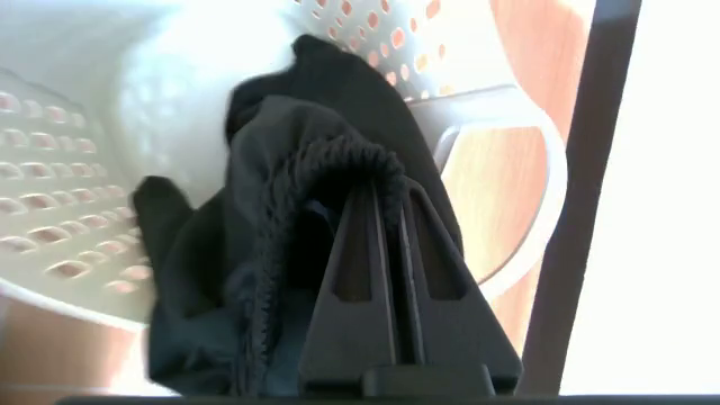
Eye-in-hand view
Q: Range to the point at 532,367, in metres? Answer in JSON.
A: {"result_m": 0.685}
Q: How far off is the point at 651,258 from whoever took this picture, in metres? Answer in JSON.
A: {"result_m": 0.522}
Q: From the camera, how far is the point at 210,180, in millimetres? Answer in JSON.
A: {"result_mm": 519}
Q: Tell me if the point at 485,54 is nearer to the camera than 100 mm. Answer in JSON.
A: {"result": false}
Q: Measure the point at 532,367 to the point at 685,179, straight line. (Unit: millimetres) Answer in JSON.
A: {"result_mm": 413}
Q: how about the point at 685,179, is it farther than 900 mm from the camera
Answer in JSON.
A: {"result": false}
